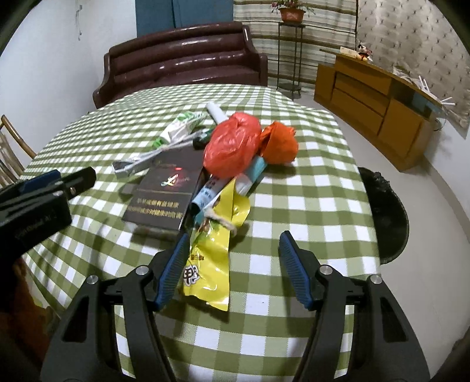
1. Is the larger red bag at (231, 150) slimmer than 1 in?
no
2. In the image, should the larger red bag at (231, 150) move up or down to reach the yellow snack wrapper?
down
